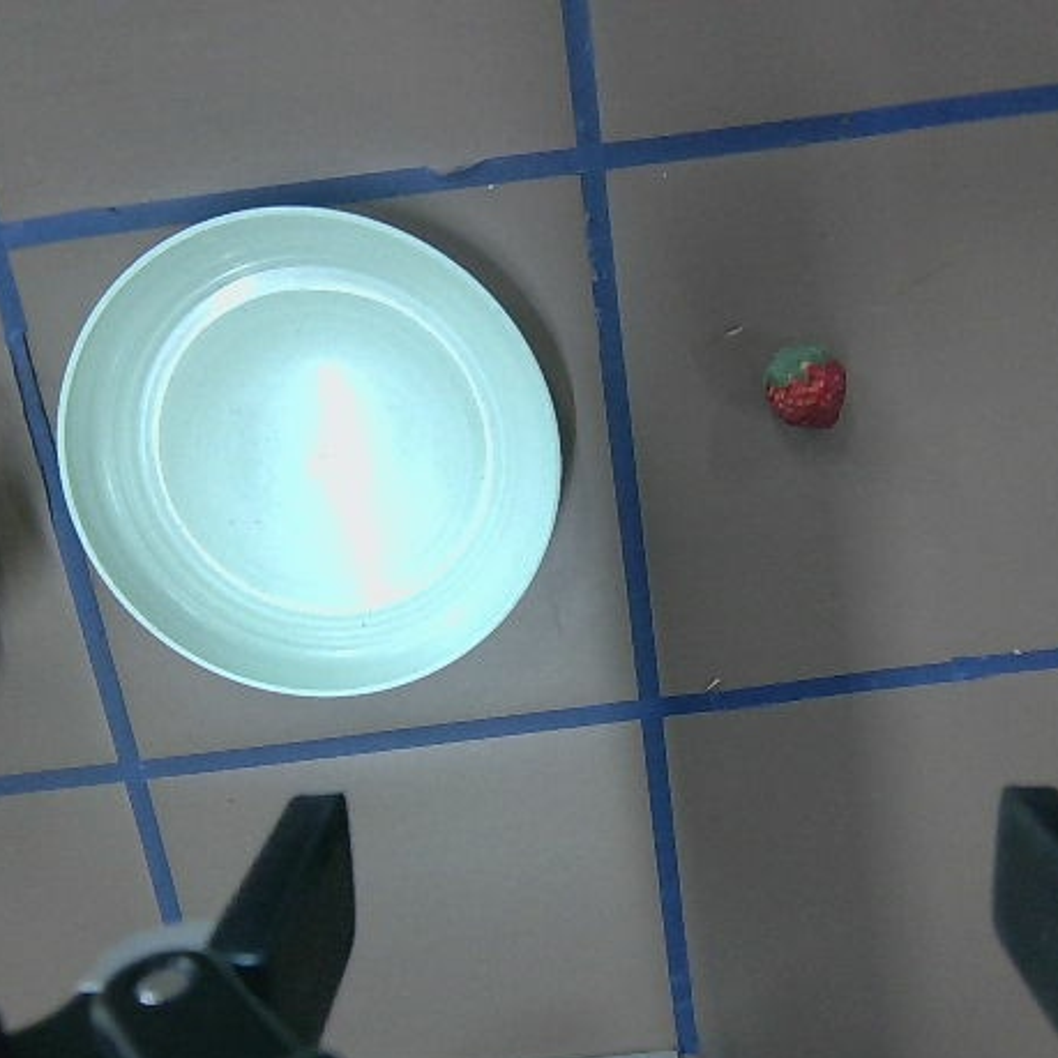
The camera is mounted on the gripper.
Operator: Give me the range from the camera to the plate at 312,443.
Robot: 44.3cm
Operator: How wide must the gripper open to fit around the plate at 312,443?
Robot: 19.6cm
